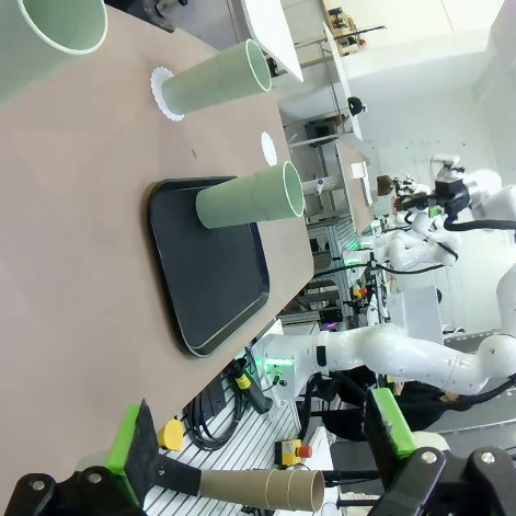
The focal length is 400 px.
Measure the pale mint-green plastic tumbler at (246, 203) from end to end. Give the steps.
Physical size ≈ 16.9 cm
Edge pixels: (200, 219), (300, 186)
Apparent size = √((300 − 200)² + (219 − 186)²) = 105 px
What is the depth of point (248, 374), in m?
0.92
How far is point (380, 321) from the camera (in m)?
2.79
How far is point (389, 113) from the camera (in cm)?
490.3
